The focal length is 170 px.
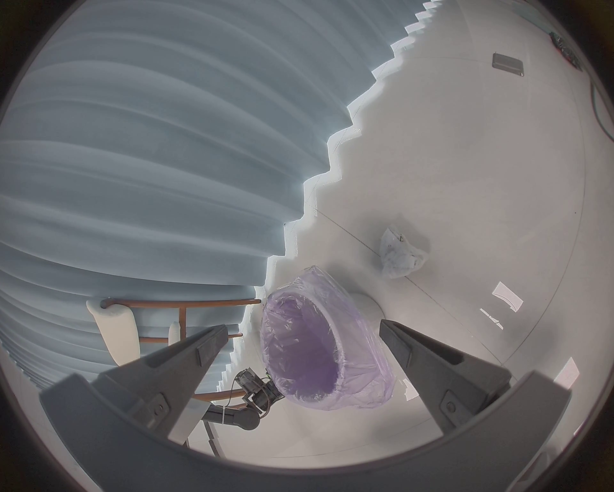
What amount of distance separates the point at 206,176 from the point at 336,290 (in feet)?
1.400

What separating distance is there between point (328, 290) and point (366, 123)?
61.6cm

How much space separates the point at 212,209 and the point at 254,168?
0.650ft

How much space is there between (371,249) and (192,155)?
0.567m

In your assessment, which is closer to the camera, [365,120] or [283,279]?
[365,120]

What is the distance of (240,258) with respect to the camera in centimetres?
70.0

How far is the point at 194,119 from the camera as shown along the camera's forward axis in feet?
1.076

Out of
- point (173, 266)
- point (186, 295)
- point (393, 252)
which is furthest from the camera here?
point (186, 295)

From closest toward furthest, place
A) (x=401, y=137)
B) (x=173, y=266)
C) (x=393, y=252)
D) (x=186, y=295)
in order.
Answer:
1. (x=393, y=252)
2. (x=401, y=137)
3. (x=173, y=266)
4. (x=186, y=295)

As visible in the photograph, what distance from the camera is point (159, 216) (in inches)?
15.10

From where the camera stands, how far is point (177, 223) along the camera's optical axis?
1.373 ft

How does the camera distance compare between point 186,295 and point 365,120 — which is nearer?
point 365,120

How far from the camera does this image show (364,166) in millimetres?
503

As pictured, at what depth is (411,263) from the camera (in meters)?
0.309

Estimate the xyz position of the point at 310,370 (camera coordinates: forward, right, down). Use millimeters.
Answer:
(286, 8, 250)

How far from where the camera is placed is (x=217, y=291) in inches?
27.49

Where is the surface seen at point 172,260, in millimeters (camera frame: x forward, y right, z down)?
(504, -494, 52)

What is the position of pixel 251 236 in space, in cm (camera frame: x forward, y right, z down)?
(59.7, -20.3, -3.5)

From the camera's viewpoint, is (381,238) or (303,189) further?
(303,189)

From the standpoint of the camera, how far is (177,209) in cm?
43.1

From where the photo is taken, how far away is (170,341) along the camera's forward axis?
427 mm

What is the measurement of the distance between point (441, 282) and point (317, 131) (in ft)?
2.067

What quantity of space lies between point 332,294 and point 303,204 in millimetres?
449
